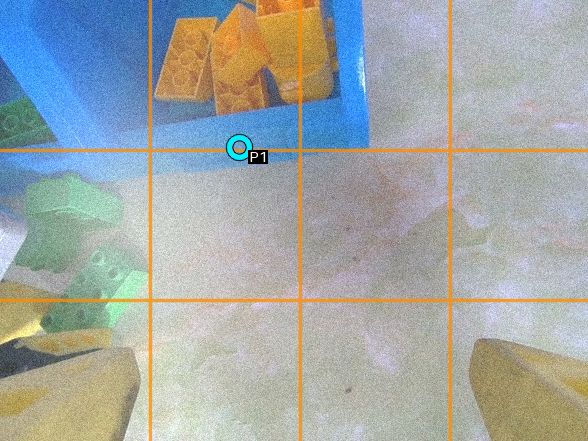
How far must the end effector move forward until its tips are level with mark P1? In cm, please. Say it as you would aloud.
Thirteen centimetres.
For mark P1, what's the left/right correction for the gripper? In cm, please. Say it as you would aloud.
Left: three centimetres.
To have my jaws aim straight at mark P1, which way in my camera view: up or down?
Up.
